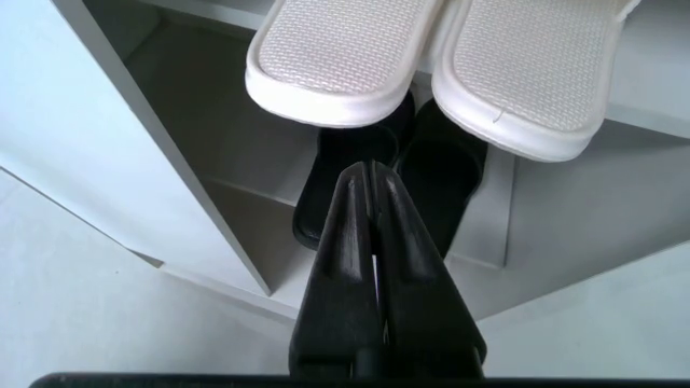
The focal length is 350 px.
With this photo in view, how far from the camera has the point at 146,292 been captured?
69.1 centimetres

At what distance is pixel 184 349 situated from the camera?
2.090 feet

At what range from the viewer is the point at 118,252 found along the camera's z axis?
0.729m
